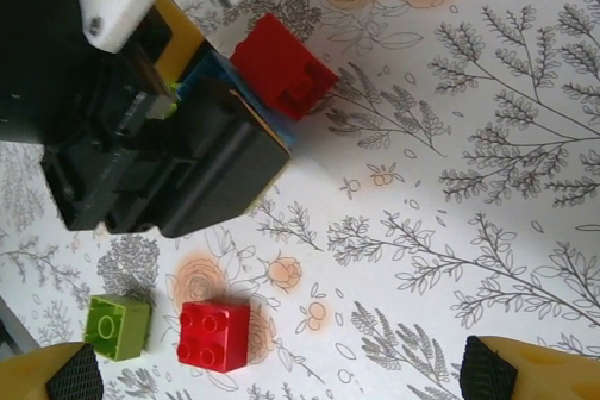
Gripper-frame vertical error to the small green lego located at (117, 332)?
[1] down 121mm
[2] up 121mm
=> 1
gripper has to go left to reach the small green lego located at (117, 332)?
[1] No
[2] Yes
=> 2
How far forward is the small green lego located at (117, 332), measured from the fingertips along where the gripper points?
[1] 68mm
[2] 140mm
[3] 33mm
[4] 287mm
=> 2
